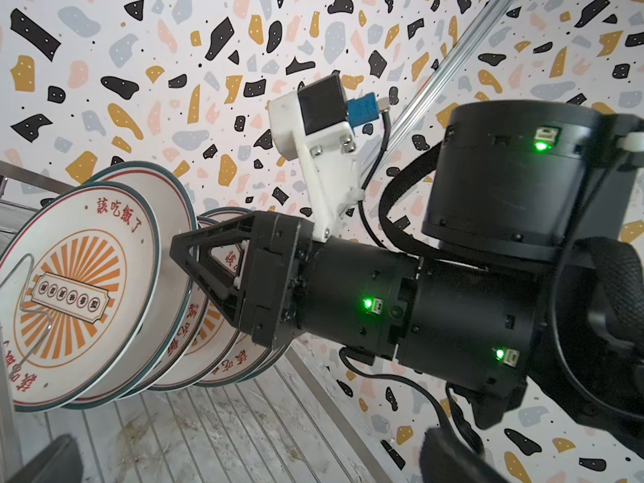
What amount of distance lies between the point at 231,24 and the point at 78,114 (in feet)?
0.842

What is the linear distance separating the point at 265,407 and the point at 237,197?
0.391m

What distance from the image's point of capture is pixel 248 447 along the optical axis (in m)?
0.398

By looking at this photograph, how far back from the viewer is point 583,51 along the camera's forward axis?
0.802m

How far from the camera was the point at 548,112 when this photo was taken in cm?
16.0

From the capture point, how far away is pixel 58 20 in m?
0.372

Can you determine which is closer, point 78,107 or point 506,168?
point 506,168

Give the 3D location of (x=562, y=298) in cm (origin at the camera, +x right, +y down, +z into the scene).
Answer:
(10.1, 2.4, 17.7)

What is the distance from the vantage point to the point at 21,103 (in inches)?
15.09

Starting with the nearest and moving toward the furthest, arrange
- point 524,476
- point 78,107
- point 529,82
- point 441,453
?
1. point 441,453
2. point 78,107
3. point 524,476
4. point 529,82

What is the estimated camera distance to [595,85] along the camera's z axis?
2.575 feet

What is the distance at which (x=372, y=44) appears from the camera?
0.720 m

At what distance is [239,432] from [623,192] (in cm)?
40.3

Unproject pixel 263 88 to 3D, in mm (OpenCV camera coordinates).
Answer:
(-109, -249, 611)

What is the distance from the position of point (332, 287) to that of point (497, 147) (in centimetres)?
9.2

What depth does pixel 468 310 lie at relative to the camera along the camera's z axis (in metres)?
0.177

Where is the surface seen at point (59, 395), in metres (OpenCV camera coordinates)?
(-0.179, 0.099, 0.203)

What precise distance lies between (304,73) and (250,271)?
55.4 centimetres

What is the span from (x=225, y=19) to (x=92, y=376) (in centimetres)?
49.6

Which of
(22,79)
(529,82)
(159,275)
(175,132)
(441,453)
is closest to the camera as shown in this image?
(441,453)

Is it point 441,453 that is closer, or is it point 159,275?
point 441,453

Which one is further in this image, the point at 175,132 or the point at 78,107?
the point at 175,132

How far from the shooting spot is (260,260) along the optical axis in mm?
179
